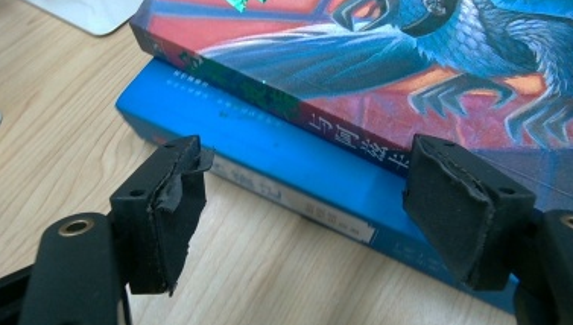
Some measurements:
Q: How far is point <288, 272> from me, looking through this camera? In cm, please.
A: 13.0 cm, roughly.
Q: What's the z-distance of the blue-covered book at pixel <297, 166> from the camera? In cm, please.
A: 12.0 cm, roughly.
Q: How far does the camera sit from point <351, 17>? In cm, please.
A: Roughly 12.6 cm.
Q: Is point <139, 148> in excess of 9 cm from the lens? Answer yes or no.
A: Yes
